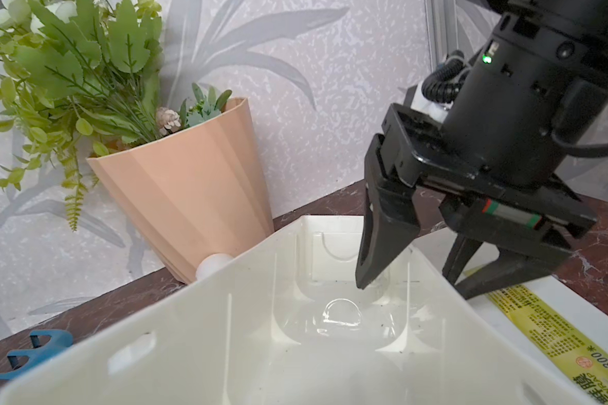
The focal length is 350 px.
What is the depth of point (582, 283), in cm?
29.5
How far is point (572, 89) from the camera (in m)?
0.133
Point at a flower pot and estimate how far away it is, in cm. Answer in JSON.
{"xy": [185, 184], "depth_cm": 37.1}
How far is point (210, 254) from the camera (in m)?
0.425
